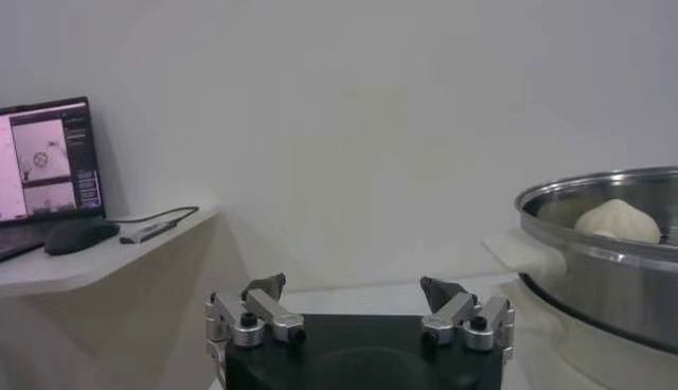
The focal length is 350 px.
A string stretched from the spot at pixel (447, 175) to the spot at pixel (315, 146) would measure 26.3 cm.
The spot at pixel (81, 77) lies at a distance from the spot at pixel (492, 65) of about 82.1 cm.
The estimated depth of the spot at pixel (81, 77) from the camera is 71.8 cm.
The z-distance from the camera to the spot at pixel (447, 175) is 66.9 cm.
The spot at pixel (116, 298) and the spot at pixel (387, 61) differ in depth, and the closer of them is the spot at pixel (387, 61).
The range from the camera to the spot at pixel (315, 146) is 68.8 cm.
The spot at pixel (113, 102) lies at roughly 71.8 cm from the camera.
